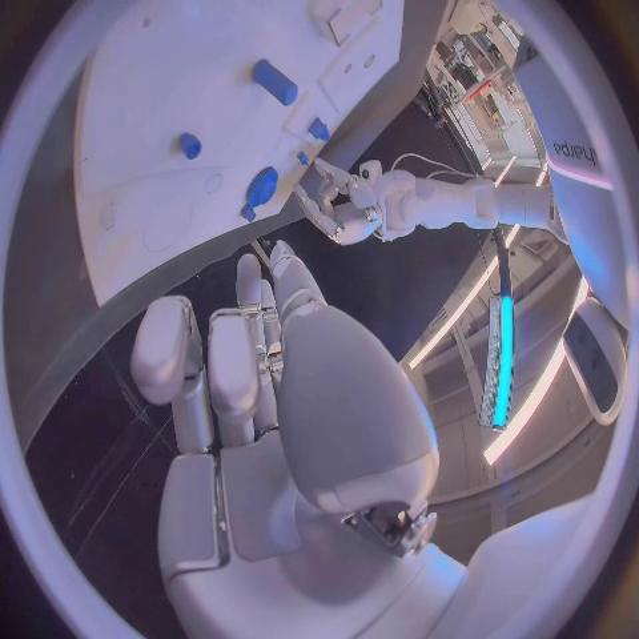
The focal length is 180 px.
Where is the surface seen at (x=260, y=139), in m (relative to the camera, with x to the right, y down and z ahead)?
(-0.065, -0.177, 0.173)

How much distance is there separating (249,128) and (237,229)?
0.187 metres

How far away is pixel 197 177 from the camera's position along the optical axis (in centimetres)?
14.3

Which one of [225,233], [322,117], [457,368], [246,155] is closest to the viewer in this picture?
[246,155]

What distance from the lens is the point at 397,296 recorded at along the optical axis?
1020 mm

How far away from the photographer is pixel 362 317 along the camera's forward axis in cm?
108.1

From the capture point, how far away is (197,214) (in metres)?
0.187

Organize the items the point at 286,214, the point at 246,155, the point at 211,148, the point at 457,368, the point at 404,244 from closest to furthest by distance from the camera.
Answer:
the point at 211,148 < the point at 246,155 < the point at 286,214 < the point at 404,244 < the point at 457,368

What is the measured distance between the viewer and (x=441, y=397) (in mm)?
2248

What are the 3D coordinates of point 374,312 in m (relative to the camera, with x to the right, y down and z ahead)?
(0.378, -0.034, 1.064)

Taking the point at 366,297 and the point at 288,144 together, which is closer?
the point at 288,144

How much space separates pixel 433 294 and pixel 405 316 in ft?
0.743

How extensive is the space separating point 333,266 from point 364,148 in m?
0.526

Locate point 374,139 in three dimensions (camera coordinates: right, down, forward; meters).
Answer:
(0.256, -0.598, 0.576)

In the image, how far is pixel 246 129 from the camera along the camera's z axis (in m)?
0.145

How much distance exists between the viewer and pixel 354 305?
3.489 feet

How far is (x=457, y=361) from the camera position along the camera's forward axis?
7.459 feet

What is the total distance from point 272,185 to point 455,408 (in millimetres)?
3018

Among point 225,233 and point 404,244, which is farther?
point 404,244

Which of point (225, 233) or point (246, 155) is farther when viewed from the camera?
point (225, 233)

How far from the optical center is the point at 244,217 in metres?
0.266

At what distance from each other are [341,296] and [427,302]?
58.4 cm
